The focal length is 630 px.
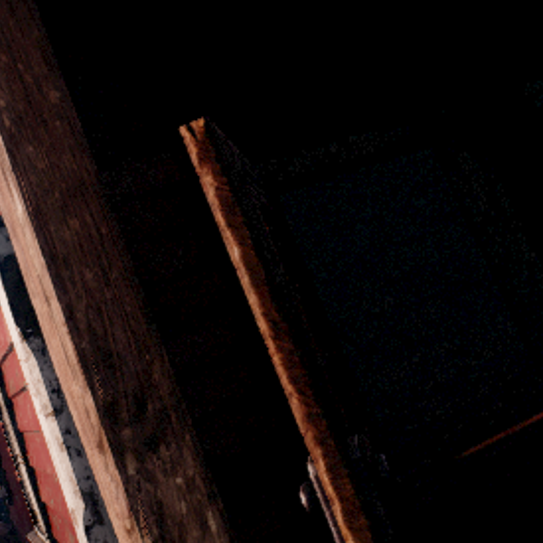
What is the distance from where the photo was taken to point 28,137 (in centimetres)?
100

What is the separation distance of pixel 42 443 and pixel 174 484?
8.15 feet

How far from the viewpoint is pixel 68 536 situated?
3.35 m

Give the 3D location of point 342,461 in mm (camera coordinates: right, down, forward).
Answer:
(183, 476, 1718)

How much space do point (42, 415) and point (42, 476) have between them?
1230 millimetres

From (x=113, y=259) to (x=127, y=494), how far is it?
1.14 ft

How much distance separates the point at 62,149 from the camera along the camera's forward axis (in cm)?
102

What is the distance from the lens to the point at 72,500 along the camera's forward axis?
265cm

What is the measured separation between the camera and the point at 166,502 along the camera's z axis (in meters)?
0.98

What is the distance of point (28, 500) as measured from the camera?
4.77 m

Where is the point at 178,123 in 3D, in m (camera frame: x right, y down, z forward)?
(-0.48, -0.79, 3.20)

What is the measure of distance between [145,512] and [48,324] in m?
0.32

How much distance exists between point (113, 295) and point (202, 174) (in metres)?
0.81

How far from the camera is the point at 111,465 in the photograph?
0.96m

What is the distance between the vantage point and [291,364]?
5.68 ft

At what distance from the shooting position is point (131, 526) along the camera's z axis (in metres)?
0.96

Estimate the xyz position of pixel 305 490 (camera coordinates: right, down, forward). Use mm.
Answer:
(91, 582, 1820)
